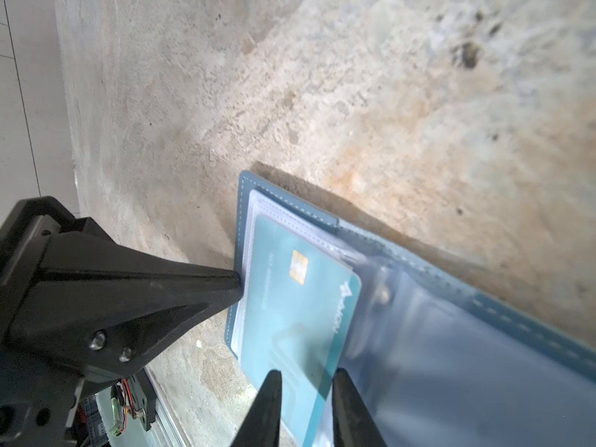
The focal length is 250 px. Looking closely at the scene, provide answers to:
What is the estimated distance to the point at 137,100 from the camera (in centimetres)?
21.0

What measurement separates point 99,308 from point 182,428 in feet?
0.743

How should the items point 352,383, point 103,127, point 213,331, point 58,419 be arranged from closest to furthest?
point 352,383
point 58,419
point 213,331
point 103,127

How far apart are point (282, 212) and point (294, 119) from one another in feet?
0.116

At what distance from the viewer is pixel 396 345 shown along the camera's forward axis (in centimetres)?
7.5

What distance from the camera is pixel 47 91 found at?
0.426 m

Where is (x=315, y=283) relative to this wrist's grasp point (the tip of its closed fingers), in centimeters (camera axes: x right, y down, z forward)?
(0.6, -3.6, 0.0)

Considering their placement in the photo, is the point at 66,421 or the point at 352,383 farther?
the point at 66,421

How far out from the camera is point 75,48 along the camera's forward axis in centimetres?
31.3

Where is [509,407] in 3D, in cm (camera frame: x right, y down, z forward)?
(5.2, 4.2, 5.8)

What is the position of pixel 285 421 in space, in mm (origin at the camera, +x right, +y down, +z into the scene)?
(-5, 86, 111)

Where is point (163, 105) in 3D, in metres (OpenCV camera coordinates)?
(-0.092, -0.075, 0.179)

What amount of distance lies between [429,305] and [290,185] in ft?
0.221

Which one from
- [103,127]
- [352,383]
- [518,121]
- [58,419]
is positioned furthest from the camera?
[103,127]

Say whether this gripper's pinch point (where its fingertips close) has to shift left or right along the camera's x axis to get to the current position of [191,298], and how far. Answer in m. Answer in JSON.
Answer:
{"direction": "left", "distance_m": 0.049}

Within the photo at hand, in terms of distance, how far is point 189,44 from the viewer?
0.485 feet

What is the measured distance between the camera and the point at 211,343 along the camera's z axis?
17.7cm

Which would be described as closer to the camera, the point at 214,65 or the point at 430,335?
the point at 430,335

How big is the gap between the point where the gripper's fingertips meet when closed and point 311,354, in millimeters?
11

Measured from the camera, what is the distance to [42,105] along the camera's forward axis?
0.428m

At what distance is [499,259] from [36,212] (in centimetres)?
19.5

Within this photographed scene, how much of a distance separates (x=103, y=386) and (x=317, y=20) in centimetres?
19.2

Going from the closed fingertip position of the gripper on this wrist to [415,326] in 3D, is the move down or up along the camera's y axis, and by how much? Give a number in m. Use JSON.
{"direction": "up", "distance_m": 0.028}

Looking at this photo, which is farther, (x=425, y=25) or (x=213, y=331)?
(x=213, y=331)

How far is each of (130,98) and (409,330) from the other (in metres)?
0.258

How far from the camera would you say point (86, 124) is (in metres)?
0.331

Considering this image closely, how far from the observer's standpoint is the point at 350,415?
0.067 m
